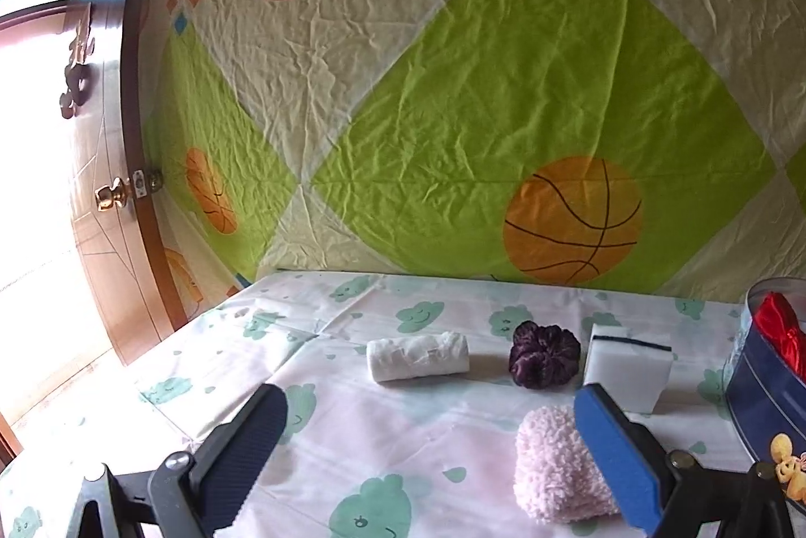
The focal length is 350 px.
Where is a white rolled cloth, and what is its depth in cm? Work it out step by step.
Pixel: (417, 356)
Edges: (367, 362), (469, 351)
Size in the image = sqrt((469 - 367)^2 + (362 - 351)^2) = 103 px
True size: about 7.9 cm
Depth = focal length * true size / size in the image = 350 * 7.9 / 103 = 26.8 cm
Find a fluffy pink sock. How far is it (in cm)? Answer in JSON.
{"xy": [554, 467], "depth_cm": 14.6}
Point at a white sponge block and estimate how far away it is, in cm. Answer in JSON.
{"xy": [629, 369], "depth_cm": 19.0}
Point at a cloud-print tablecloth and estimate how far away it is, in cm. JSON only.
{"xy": [383, 444], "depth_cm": 21.0}
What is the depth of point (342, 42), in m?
0.304
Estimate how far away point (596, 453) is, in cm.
8.9
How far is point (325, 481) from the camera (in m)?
0.183
